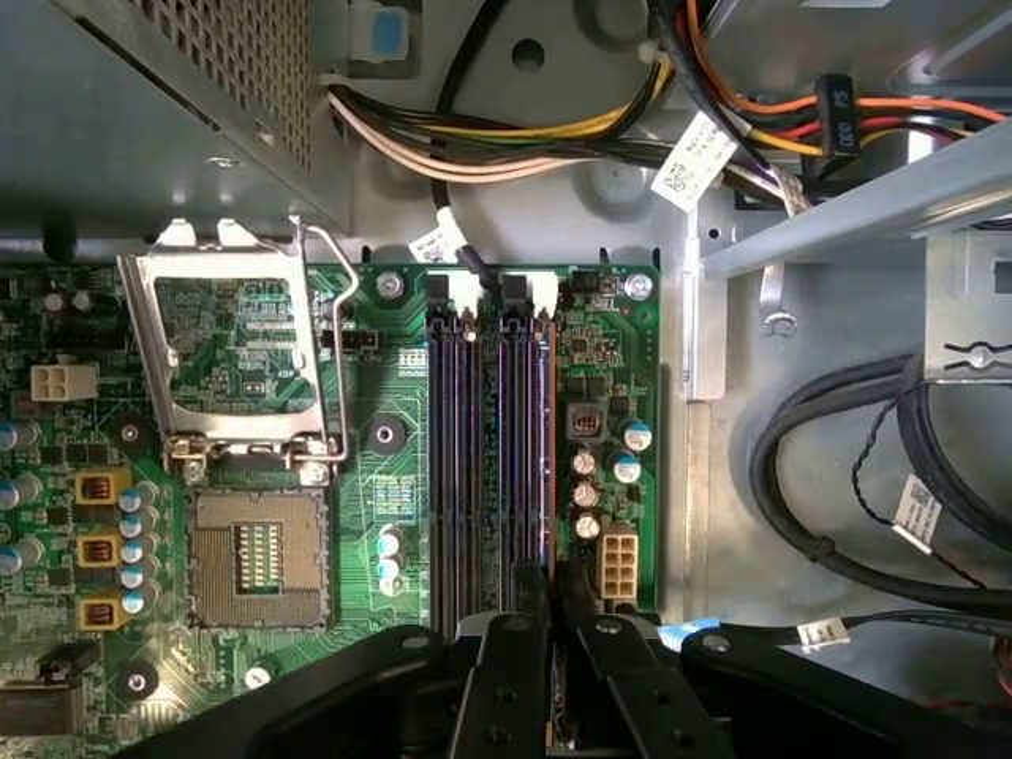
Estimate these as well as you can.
To grasp the open CPU socket, what opening width is needed in millimetres? 40 mm
